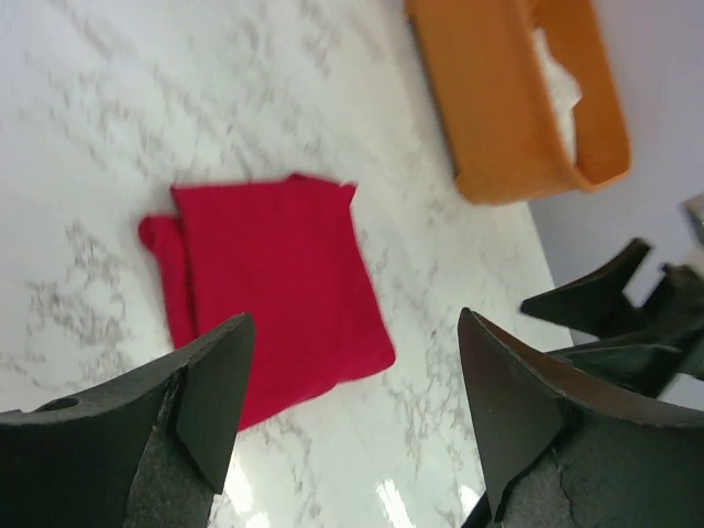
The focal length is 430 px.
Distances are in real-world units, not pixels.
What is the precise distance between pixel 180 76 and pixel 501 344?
0.38m

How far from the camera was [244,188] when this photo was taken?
380 millimetres

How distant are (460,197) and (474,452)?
0.35 m

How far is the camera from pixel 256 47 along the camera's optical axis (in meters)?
0.43

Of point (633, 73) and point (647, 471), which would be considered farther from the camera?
point (633, 73)

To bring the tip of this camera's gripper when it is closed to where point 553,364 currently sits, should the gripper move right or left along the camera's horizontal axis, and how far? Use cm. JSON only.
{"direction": "right", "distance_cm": 4.6}

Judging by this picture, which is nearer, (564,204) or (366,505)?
(366,505)

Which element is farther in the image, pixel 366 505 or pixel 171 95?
pixel 366 505

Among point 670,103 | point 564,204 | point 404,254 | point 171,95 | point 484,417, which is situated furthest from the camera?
point 564,204

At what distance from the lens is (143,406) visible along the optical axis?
0.239 ft

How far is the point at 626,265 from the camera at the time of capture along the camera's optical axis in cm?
37.9

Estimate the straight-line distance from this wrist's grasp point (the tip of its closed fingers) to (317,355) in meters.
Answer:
0.25

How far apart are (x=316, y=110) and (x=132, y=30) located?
187 mm

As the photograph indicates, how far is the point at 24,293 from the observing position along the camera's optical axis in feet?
0.93

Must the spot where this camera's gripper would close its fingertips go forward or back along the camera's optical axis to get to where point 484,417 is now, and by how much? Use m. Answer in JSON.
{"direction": "back", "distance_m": 0.032}

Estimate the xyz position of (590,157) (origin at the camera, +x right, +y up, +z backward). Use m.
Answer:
(0.375, 0.175, -0.692)

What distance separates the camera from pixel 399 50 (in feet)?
1.94

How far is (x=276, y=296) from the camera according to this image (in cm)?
37.2

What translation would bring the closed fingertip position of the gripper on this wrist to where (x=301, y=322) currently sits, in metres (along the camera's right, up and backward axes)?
(-0.048, -0.032, -0.235)

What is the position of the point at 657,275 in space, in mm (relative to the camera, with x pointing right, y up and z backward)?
(504, -16, -719)

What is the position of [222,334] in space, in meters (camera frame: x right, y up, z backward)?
(-0.037, -0.019, -0.116)

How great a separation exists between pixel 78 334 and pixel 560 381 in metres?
0.32

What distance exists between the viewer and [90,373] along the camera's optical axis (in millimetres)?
302

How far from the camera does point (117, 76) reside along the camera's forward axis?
0.34 metres

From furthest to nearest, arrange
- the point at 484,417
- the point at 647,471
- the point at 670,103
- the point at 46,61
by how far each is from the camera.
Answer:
the point at 670,103, the point at 46,61, the point at 484,417, the point at 647,471

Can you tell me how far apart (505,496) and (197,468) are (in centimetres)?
7.2

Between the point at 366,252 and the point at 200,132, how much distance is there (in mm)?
213
